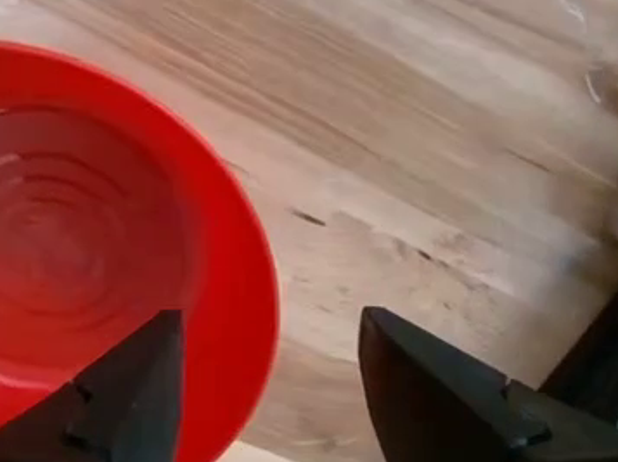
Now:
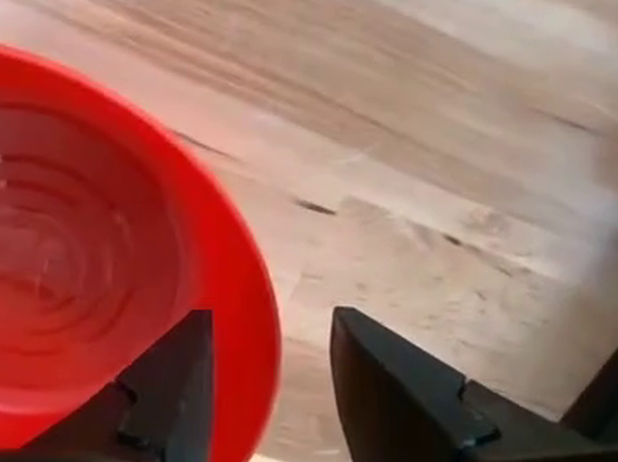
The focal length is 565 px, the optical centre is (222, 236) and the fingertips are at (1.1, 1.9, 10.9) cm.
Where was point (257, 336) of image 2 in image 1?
[257, 331]
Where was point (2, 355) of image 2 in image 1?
[18, 333]
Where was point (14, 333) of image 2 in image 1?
[30, 314]
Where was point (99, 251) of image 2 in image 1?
[115, 244]
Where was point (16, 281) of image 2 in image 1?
[37, 266]
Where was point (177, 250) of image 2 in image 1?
[186, 246]
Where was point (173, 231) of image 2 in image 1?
[185, 228]
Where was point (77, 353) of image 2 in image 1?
[85, 335]
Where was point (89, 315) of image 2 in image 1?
[99, 301]
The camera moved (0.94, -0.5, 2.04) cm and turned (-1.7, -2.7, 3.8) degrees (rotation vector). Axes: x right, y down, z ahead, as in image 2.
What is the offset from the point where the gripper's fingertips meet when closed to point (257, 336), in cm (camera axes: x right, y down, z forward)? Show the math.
Match in image 1: (257, 331)
Lens distortion: small
With the camera's turn undone = (257, 331) rotated by (1.7, 2.7, -3.8) degrees = (289, 311)
Shift in x = 289 − 257 = 32 px
Pixels from centre = 289 − 222 = 67 px
Depth = (focal length × move right − pixels from centre × move ahead) / shift = (565 × 0.94 − 67 × 2.04) / 32 = (531.1 − 136.68) / 32 = 394.42 / 32 = 12.3 cm
Right of the camera = (x − centre x) × depth / focal length = (257 − 222) × 12.3 / 565 = 0.8 cm
Down from the camera = (y − centre y) × depth / focal length = (336 − 236) × 12.3 / 565 = 2.2 cm
Offset = (right, down, depth) − fingertips = (0.8, 2.2, 12.3) − (1.1, 1.9, 10.9) = (-0.3, 0.3, 1.4) cm
Would the fingertips close on that exact spot? maybe
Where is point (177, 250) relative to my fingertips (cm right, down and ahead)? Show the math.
Match in image 1: (186, 246)
Lens distortion: small
With the camera's turn undone = (186, 246) rotated by (1.7, 2.7, -3.8) degrees = (213, 231)
Shift in x = 213 − 177 = 36 px
Pixels from centre = 213 − 222 = -9 px
Depth = (focal length × move right − pixels from centre × move ahead) / shift = (565 × 0.94 − (-9) × 2.04) / 36 = (531.1 − (-18.36)) / 36 = 549.46 / 36 = 15.3 cm
Right of the camera = (x − centre x) × depth / focal length = (177 − 222) × 15.3 / 565 = -1.2 cm
Down from the camera = (y − centre y) × depth / focal length = (250 − 236) × 15.3 / 565 = 0.4 cm
Offset = (right, down, depth) − fingertips = (-1.2, 0.4, 15.3) − (1.1, 1.9, 10.9) = (-2.3, -1.5, 4.4) cm
Would the fingertips close on that exact spot? no
